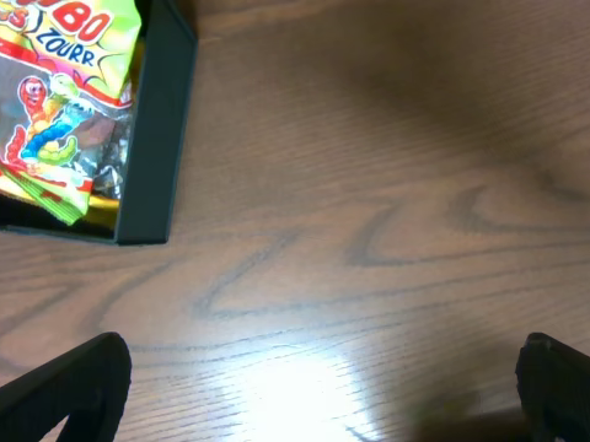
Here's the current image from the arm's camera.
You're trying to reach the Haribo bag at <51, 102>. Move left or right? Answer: The answer is left.
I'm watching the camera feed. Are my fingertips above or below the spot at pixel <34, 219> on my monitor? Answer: The fingertips appear below the spot at pixel <34, 219> in the frame.
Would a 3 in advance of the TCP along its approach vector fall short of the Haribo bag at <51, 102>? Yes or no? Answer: yes
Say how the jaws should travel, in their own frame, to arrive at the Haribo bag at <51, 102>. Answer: Go 7.2 in left, 1.3 in up and 7.9 in forward.
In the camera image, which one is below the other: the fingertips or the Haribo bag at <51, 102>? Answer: The fingertips appear below the Haribo bag at <51, 102> in the camera image.
